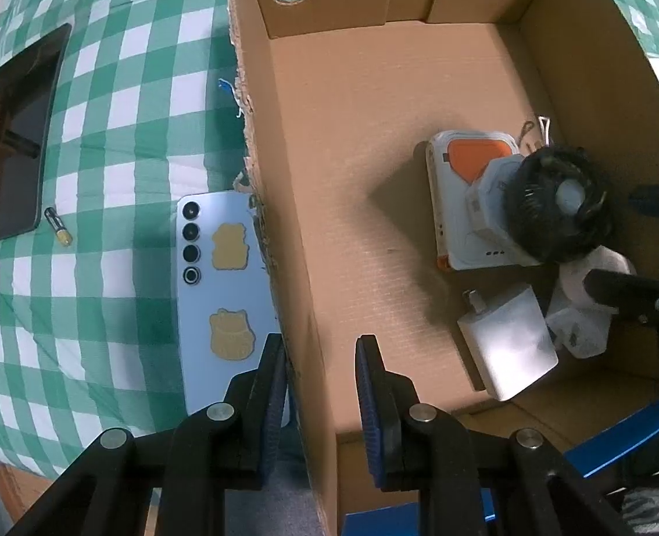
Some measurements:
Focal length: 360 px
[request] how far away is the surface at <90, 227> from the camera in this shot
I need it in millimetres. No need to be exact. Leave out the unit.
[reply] 234
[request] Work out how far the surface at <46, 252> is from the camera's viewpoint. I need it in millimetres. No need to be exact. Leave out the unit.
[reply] 234
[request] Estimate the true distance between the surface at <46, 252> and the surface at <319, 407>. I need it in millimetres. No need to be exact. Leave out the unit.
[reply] 258
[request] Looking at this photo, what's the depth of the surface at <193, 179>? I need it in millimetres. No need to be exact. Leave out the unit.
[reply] 232
